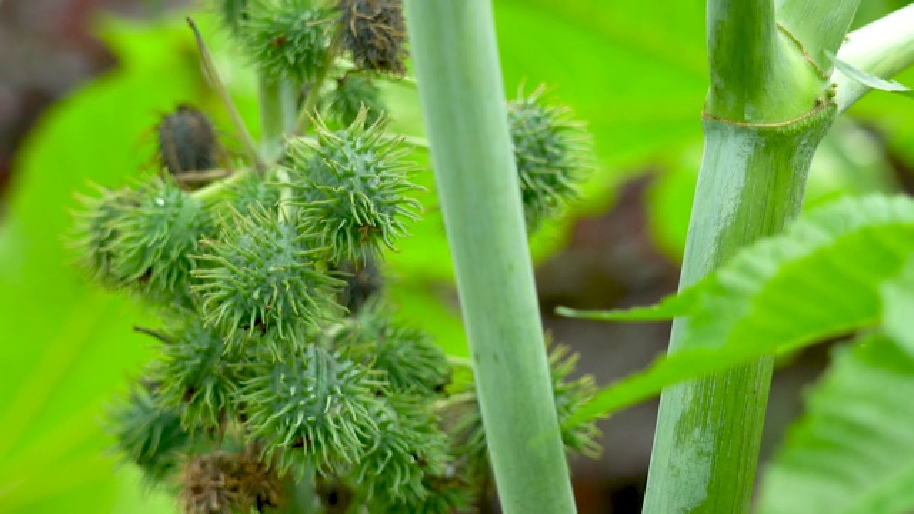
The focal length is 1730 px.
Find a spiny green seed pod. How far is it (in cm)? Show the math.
Pixel: (353, 189)
Edges: (319, 120), (376, 256)
Apparent size = √((376 - 319)² + (256 - 120)²) = 147 px
Physical size ≈ 2.6 cm
Distance = focal length · physical size / apparent size = 1730 · 2.6 / 147 = 30.6 cm
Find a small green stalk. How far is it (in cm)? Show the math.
Pixel: (276, 116)
Edges: (273, 160), (277, 80)
Apparent size = √((277 - 273)² + (160 - 80)²) = 80 px
Physical size ≈ 1.5 cm
Distance = focal length · physical size / apparent size = 1730 · 1.5 / 80 = 32.4 cm
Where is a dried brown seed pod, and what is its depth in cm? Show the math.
Pixel: (189, 144)
Edges: (177, 106), (199, 180)
Apparent size = √((199 - 177)² + (180 - 106)²) = 77 px
Physical size ≈ 1.5 cm
Distance = focal length · physical size / apparent size = 1730 · 1.5 / 77 = 33.7 cm
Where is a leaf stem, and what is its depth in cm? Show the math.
Pixel: (226, 99)
Edges: (187, 17), (262, 172)
Apparent size = √((262 - 187)² + (172 - 17)²) = 172 px
Physical size ≈ 3.2 cm
Distance = focal length · physical size / apparent size = 1730 · 3.2 / 172 = 32.2 cm
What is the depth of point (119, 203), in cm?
33.6
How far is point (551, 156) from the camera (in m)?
0.345
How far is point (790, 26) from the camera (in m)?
0.288
